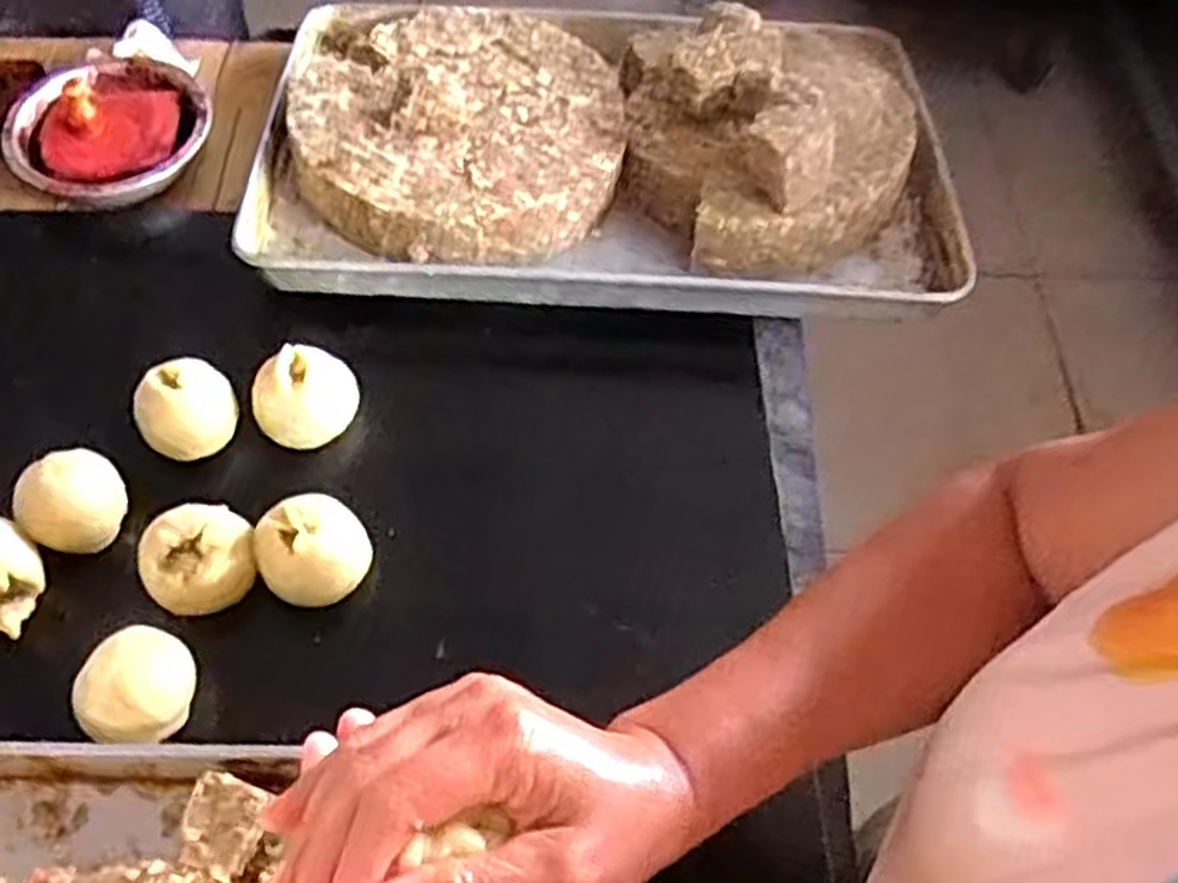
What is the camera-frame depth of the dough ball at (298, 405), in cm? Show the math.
Edge pixels: (249, 397), (361, 398)
Real size across the line of sight ≈ 8.6 cm
Size in pixels = √((361 − 249)² + (398 − 397)²) = 112 px
Focal length ≈ 990 px
Distance from the camera = focal length × real size / size in pixels = 990 × 8.6 / 112 = 76.0 cm
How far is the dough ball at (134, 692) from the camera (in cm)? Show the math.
Edge pixels: (72, 684), (197, 684)
Real size across the line of sight ≈ 8.2 cm
Size in pixels = 197 − 72 = 125 px
Distance from the camera = focal length × real size / size in pixels = 990 × 8.2 / 125 = 64.9 cm
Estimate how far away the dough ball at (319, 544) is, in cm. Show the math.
Edge pixels: (253, 551), (374, 551)
Real size across the line of sight ≈ 8.5 cm
Size in pixels = 374 − 253 = 121 px
Distance from the camera = focal length × real size / size in pixels = 990 × 8.5 / 121 = 69.5 cm
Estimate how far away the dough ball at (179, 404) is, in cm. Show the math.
Edge pixels: (132, 410), (240, 410)
Real size across the line of sight ≈ 8.4 cm
Size in pixels = 240 − 132 = 108 px
Distance from the camera = focal length × real size / size in pixels = 990 × 8.4 / 108 = 77.0 cm
